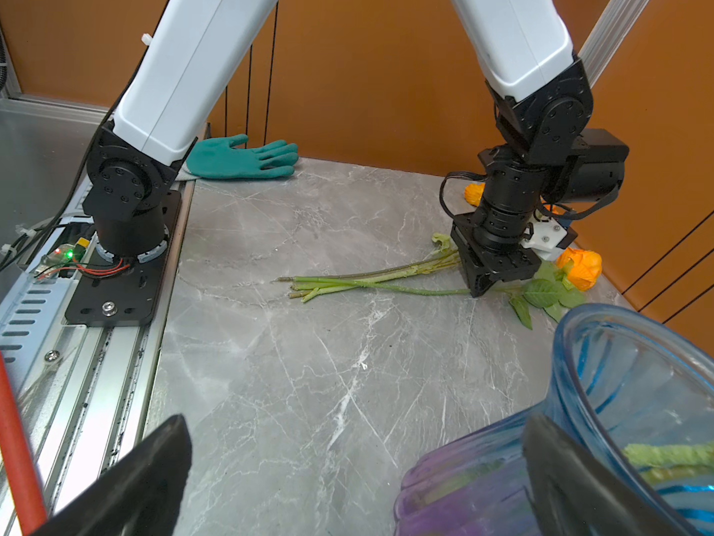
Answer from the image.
[request] Sideways, where's the vase at (x=666, y=437) compared to the fingertips (metres)?
[reply] 0.146 m to the right
[request] Given the wrist camera frame, should the end effector be moved up or down to point directly at the vase at (x=666, y=437)?
[reply] Down
[request] Report the depth value at the vase at (x=666, y=437). (Unit: metres)
[reply] Roughly 0.160 m
